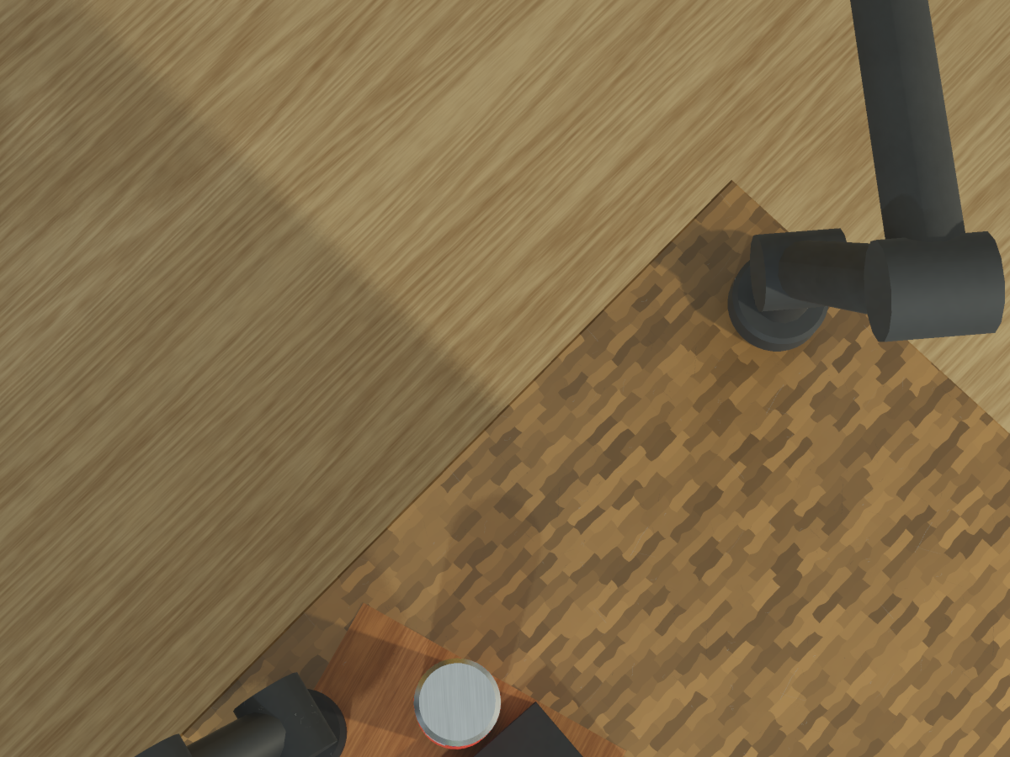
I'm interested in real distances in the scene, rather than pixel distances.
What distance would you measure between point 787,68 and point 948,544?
111.7 cm

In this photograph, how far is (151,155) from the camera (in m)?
2.464

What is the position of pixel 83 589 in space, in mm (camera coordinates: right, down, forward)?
(-534, 267, 2337)

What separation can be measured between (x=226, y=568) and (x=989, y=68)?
1.232 metres

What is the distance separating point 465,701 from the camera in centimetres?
139.5

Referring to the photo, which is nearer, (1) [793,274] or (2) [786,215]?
(1) [793,274]

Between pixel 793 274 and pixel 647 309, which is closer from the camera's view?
pixel 793 274

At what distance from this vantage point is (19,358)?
2.398m

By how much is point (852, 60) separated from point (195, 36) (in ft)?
2.939

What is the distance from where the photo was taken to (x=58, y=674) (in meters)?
2.313

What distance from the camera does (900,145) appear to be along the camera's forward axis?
1.125 meters

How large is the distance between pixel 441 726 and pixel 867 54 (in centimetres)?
58.9

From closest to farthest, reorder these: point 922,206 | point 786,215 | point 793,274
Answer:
point 922,206
point 793,274
point 786,215

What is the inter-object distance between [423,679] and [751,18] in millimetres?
1405

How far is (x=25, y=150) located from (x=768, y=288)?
1.334 metres

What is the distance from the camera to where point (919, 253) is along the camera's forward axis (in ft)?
3.589

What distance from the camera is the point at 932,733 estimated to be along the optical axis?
4.998ft

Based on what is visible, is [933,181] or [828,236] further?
[828,236]

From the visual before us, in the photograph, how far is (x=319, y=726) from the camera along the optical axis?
1.300 m

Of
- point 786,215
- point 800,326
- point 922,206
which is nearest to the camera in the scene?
point 922,206

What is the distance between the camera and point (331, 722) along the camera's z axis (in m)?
1.474

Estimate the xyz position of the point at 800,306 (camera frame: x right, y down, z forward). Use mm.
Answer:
(237, -58, 1476)

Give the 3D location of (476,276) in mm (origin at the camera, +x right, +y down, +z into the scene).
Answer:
(-37, -135, 2444)
